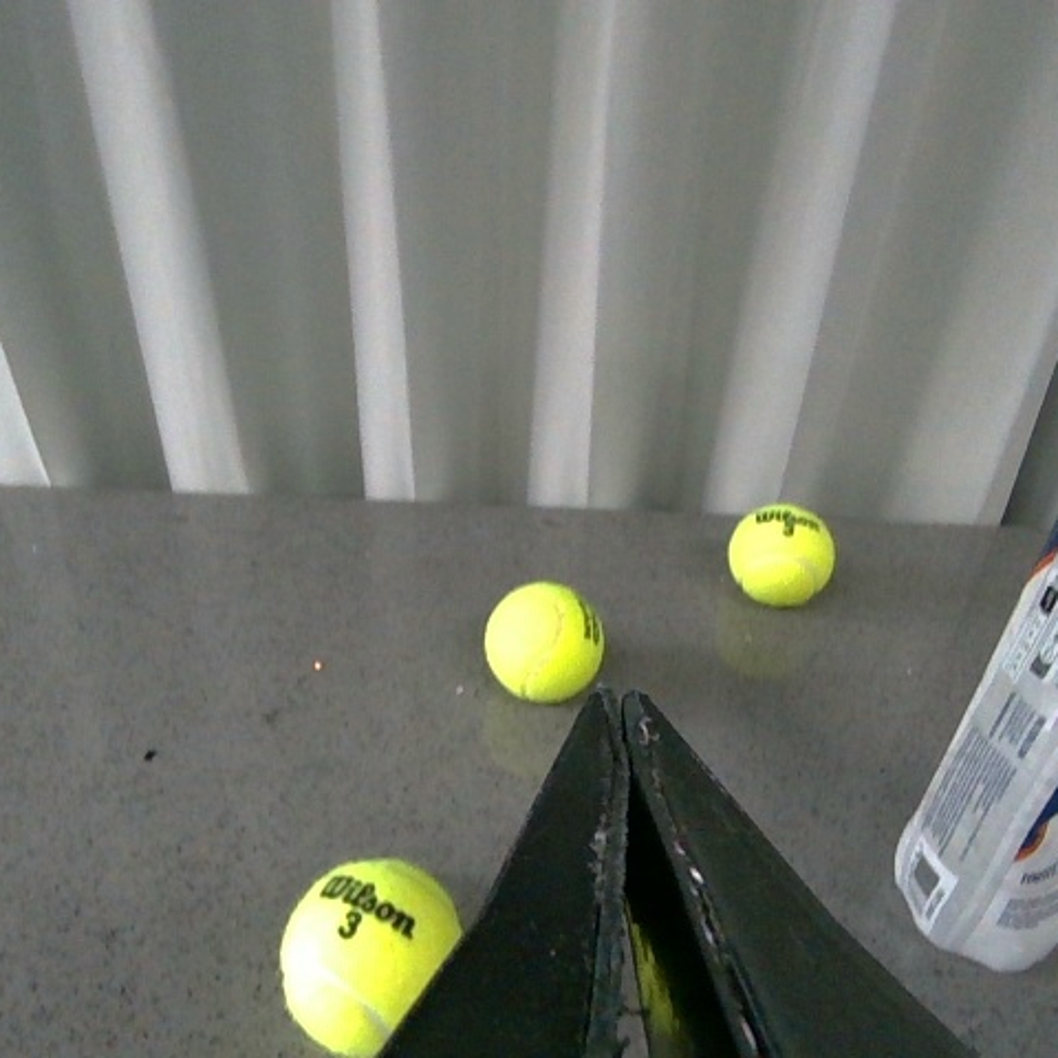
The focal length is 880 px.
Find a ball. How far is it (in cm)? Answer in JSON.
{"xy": [541, 629], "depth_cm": 48.3}
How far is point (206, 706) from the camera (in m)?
0.496
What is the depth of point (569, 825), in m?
0.075
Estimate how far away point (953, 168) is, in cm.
58.5
